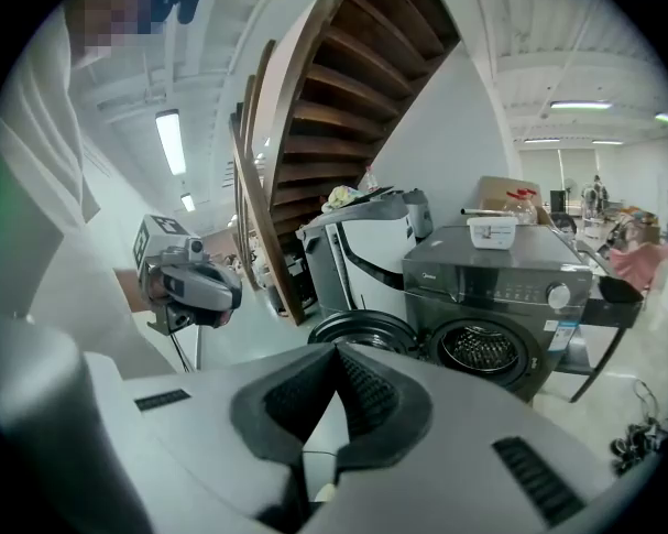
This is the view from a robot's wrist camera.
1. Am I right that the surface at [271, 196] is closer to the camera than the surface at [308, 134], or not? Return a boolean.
False
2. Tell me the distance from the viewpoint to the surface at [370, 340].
Around 0.58m.
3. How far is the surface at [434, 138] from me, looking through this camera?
Around 1.20m.
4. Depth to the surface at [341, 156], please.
Around 1.52m.
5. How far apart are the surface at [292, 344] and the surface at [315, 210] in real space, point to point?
Around 1.54m.
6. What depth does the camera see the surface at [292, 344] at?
Around 1.64m.
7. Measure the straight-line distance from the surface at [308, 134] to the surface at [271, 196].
Around 0.62m.
